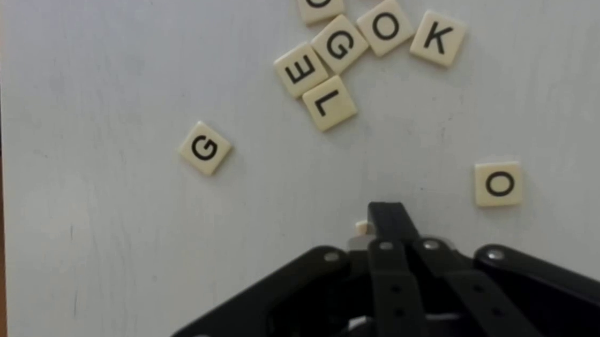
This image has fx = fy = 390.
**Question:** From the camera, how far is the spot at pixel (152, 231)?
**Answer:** 19.0 cm

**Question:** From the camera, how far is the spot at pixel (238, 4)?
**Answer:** 17.5 cm

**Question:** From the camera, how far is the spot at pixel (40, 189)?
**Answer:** 19.7 cm

